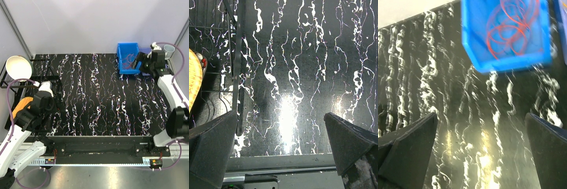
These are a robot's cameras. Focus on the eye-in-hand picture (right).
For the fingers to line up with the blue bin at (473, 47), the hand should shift 1.6 cm left.
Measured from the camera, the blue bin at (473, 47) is 30.7 cm away.
